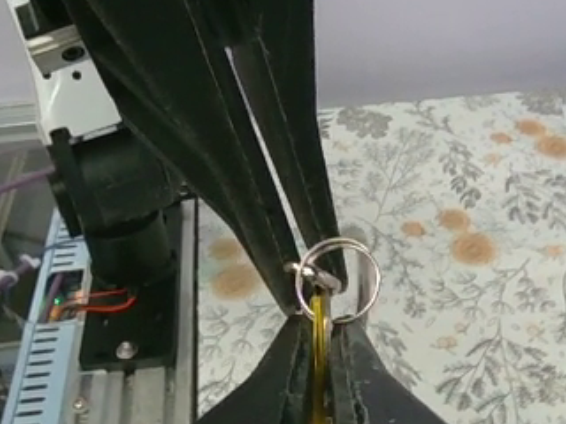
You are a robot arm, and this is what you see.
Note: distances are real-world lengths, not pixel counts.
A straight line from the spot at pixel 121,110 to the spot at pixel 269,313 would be 36.5 centimetres long.
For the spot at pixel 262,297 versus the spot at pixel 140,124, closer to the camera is the spot at pixel 140,124.
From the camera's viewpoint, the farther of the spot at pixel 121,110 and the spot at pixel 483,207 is the spot at pixel 483,207.
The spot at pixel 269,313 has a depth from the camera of 53.8 centimetres.
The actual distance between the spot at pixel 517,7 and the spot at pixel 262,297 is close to 46.9 centimetres.
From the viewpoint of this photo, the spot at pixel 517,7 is 77.7 centimetres away.
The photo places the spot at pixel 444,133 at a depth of 71.4 centimetres.
